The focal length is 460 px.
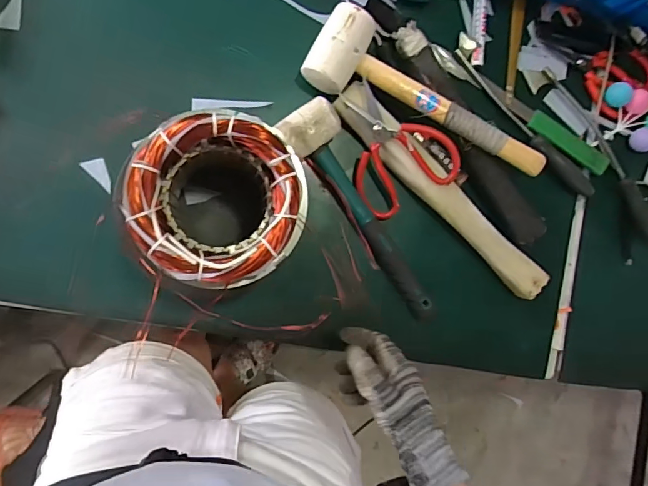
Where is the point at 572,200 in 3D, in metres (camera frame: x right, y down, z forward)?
(0.315, -0.054, 0.585)

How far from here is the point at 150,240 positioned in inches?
13.49

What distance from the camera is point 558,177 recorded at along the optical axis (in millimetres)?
558

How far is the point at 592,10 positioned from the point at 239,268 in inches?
21.60

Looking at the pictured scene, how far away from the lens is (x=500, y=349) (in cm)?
59.0

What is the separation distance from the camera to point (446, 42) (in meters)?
0.56

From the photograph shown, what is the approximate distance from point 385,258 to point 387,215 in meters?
0.05

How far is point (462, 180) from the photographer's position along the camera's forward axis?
21.90 inches

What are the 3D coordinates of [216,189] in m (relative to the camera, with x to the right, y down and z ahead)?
(-0.124, -0.062, 0.525)

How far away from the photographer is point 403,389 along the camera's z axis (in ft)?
1.36

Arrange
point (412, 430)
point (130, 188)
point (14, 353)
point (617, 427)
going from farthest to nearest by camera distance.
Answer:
point (617, 427) → point (14, 353) → point (412, 430) → point (130, 188)

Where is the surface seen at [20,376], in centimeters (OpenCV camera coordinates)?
(-73.4, 32.4, 109.4)

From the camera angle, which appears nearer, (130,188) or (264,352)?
(130,188)

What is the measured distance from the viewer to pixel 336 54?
1.616 ft

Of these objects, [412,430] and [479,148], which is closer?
[412,430]

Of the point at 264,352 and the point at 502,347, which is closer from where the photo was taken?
the point at 502,347

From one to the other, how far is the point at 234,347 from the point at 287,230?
2.709 ft

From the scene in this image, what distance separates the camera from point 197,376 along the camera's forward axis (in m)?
0.58

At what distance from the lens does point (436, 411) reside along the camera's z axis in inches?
48.29

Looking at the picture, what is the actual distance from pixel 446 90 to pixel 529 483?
1369mm

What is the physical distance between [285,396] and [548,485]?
122.9 cm

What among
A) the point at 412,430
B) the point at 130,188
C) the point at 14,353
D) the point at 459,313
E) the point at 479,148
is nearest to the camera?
the point at 130,188

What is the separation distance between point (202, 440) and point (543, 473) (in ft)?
4.54
